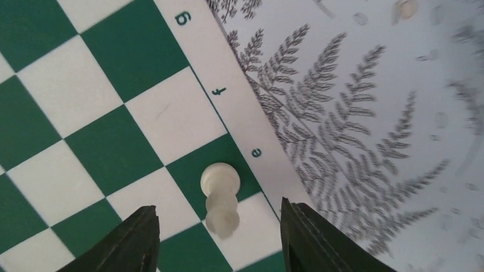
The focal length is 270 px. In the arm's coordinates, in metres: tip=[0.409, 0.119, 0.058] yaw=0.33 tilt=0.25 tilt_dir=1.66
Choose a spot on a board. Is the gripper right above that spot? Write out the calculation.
Board: at (47, 97)
Where the gripper would land: (224, 206)
Offset right in the picture ≈ -0.083 m
Offset up in the picture ≈ 0.041 m
Picture right, in the arm's axes = (cos(yaw), sin(yaw)) = (cos(0.33), sin(0.33)) = (0.946, 0.324)
Picture up, in the arm's axes = (-sin(yaw), cos(yaw)) = (-0.324, 0.946)
Move = offset right * picture right + offset up * picture up = -0.083 * (0.946, 0.324) + 0.041 * (-0.324, 0.946) = (-0.092, 0.012) m
Target = tip + move = (0.409, 0.119) + (-0.092, 0.012) = (0.317, 0.131) m
Length of the move = sqrt((-0.092)^2 + 0.012^2) = 0.093 m
Lined up (within 0.02 m)? 0.093 >= 0.02, so no
